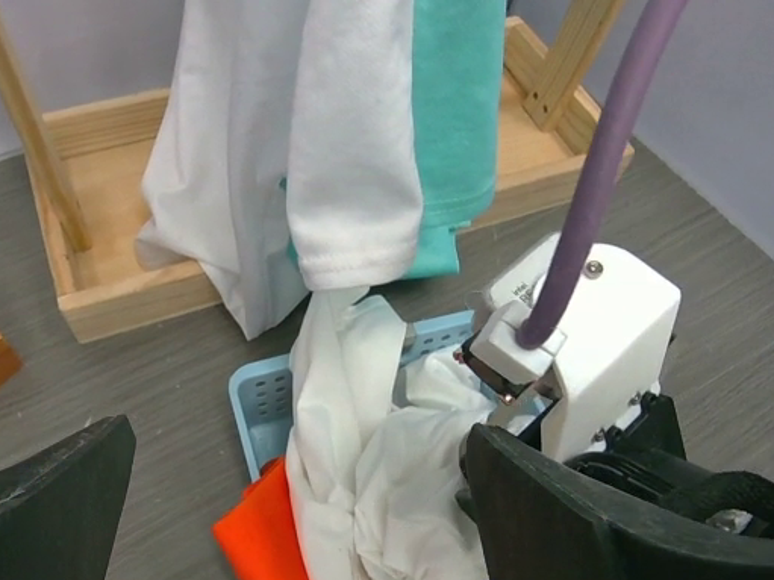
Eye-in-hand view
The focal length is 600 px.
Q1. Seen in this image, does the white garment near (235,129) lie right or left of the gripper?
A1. left

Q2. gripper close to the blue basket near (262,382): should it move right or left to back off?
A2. right

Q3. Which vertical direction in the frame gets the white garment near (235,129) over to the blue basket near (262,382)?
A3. down

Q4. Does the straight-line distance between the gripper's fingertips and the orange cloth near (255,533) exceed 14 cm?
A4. yes

